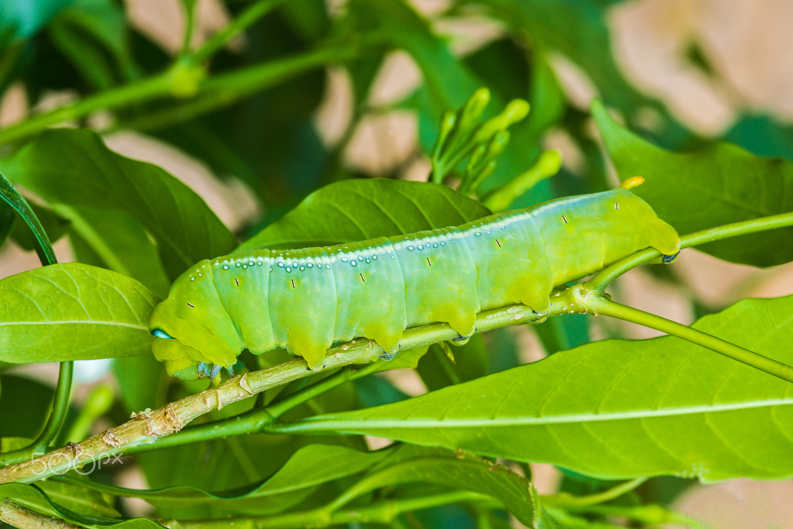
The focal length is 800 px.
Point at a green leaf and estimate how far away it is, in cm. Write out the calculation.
Pixel: (268, 490)
Edges: (59, 481), (389, 452)
Span in pixels = √((389 − 59)² + (481 − 452)²) = 331 px
Physical span ≈ 4.7 cm
Depth = focal length × physical span ÷ span in pixels = 800 × 4.7 ÷ 331 = 11.4 cm
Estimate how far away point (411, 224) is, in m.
0.116
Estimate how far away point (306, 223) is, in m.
0.115
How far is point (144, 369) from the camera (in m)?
0.146
